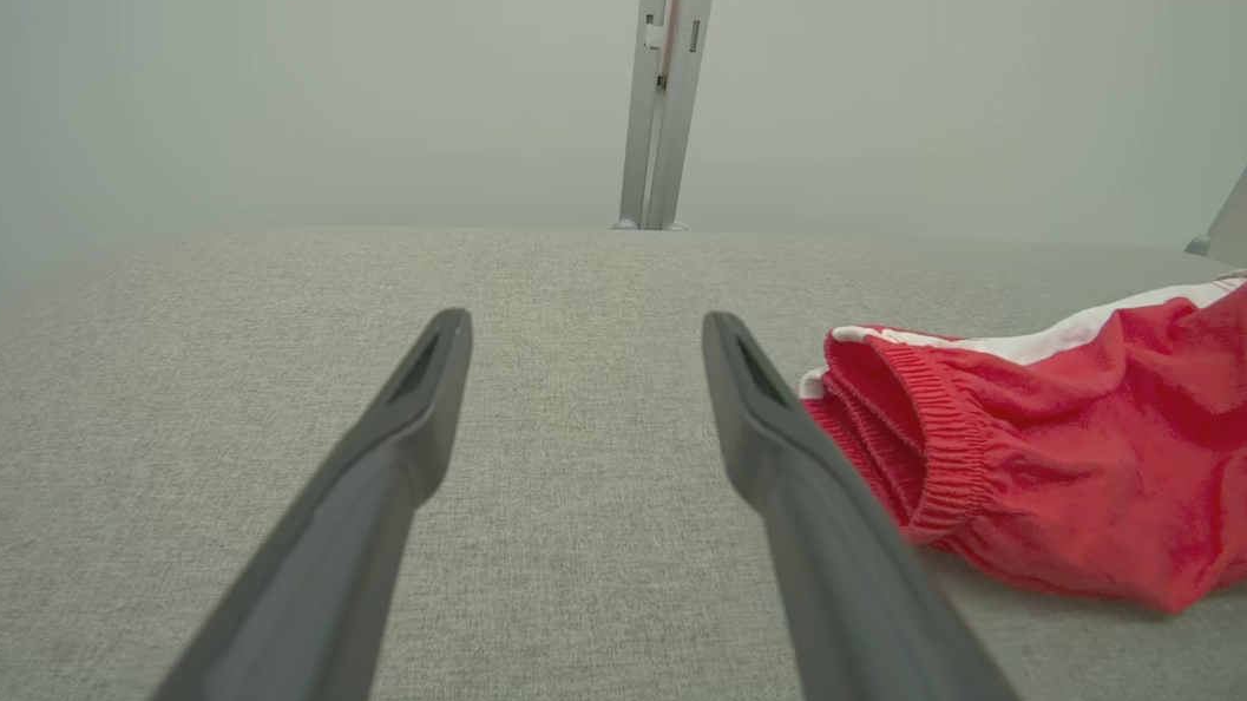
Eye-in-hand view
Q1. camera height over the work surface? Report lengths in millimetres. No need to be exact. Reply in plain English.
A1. The lens's height over the work surface is 200 mm.

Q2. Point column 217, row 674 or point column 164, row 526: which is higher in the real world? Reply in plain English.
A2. The one that's higher is point column 217, row 674.

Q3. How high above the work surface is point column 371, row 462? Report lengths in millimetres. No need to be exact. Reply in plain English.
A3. Relative to the work surface, the height of point column 371, row 462 is 142 mm.

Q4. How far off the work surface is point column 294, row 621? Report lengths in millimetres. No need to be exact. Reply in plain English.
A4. Point column 294, row 621 is 141 mm above the work surface.

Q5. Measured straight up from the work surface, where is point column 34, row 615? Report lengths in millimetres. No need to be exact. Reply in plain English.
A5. Measured up from the work surface, point column 34, row 615 is at 0 mm.

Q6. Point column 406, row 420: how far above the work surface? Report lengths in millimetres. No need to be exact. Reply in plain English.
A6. Relative to the work surface, the height of point column 406, row 420 is 142 mm.

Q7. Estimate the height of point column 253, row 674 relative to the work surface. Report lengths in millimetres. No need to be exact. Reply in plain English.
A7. Point column 253, row 674 is 142 mm above the work surface.

